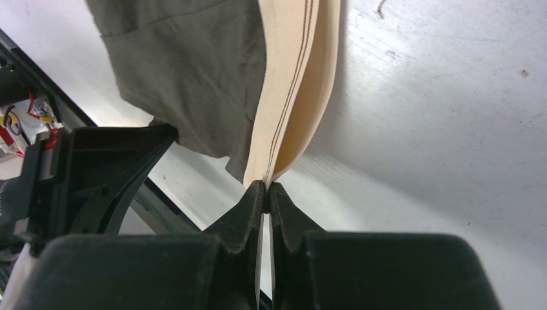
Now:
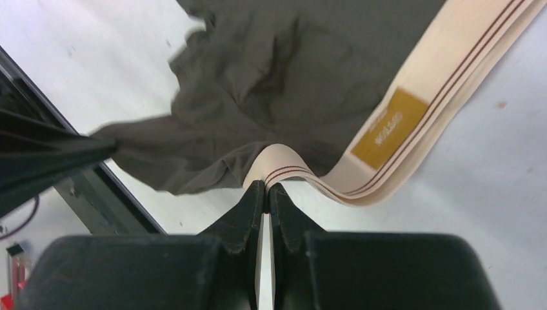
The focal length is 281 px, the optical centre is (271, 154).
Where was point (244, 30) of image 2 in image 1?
out of view
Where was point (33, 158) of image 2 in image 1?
moved
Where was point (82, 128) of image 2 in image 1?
[69, 89]
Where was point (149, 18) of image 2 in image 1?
out of view
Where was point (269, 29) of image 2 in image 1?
out of view
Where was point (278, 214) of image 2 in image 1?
on the gripper
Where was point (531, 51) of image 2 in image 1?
out of view
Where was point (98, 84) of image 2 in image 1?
[58, 40]
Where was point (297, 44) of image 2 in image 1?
out of view
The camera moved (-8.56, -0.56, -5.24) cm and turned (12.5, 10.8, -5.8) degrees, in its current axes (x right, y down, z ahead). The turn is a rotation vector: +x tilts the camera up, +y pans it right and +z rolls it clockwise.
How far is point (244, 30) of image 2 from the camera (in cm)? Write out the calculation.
Match in image 1: out of view, so can't triangulate
Depth ≈ 22.6 cm
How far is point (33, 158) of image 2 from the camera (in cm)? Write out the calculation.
Match in image 1: it moved, so can't triangulate
Depth ≈ 16.4 cm
